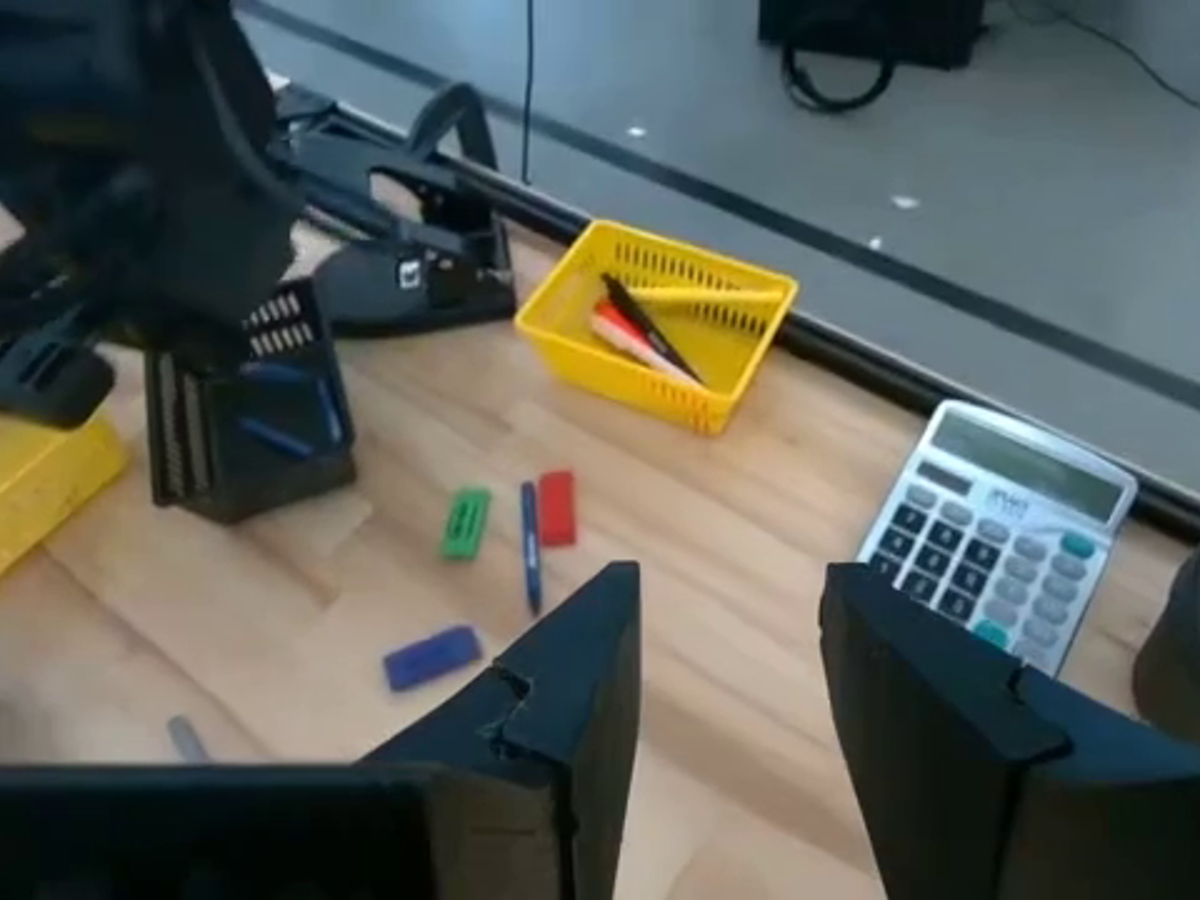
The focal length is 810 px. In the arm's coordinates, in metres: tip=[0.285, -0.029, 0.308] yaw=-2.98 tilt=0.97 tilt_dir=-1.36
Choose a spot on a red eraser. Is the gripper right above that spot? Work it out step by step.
Red eraser: pixel (556, 486)
Spot straight below the gripper: (729, 898)
Error right in the image ≈ -0.099 m
Error up in the image ≈ 0.226 m
Image right, in the arm's axes = (cos(yaw), sin(yaw)) = (cos(-2.98), sin(-2.98)) = (-0.987, -0.161)
Image up, in the arm's axes = (-sin(yaw), cos(yaw)) = (0.161, -0.987)
Move = error right × image right + error up × image up = -0.099 × (-0.987, -0.161) + 0.226 × (0.161, -0.987) = (0.134, -0.207) m
New position = tip + move = (0.285, -0.029) + (0.134, -0.207) = (0.419, -0.236) m
Distance to move = √(0.134² + (-0.207)²) = 0.247 m
Lined up (within 0.02 m)? 0.247 ≥ 0.02, so no
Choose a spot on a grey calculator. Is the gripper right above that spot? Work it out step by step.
Grey calculator: pixel (1006, 508)
Spot straight below the gripper: (729, 898)
Error right in the image ≈ 0.164 m
Error up in the image ≈ 0.194 m
Image right, in the arm's axes = (cos(yaw), sin(yaw)) = (cos(-2.98), sin(-2.98)) = (-0.987, -0.161)
Image up, in the arm's axes = (-sin(yaw), cos(yaw)) = (0.161, -0.987)
Move = error right × image right + error up × image up = 0.164 × (-0.987, -0.161) + 0.194 × (0.161, -0.987) = (-0.131, -0.218) m
New position = tip + move = (0.285, -0.029) + (-0.131, -0.218) = (0.154, -0.247) m
Distance to move = √((-0.131)² + (-0.218)²) = 0.254 m
Lined up (within 0.02 m)? 0.254 ≥ 0.02, so no
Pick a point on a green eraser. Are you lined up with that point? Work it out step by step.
Green eraser: pixel (466, 513)
Spot straight below the gripper: (729, 898)
Error right in the image ≈ -0.153 m
Error up in the image ≈ 0.207 m
Image right, in the arm's axes = (cos(yaw), sin(yaw)) = (cos(-2.98), sin(-2.98)) = (-0.987, -0.161)
Image up, in the arm's axes = (-sin(yaw), cos(yaw)) = (0.161, -0.987)
Move = error right × image right + error up × image up = -0.153 × (-0.987, -0.161) + 0.207 × (0.161, -0.987) = (0.184, -0.180) m
New position = tip + move = (0.285, -0.029) + (0.184, -0.180) = (0.469, -0.209) m
Distance to move = √(0.184² + (-0.180)²) = 0.257 m
Lined up (within 0.02 m)? 0.257 ≥ 0.02, so no
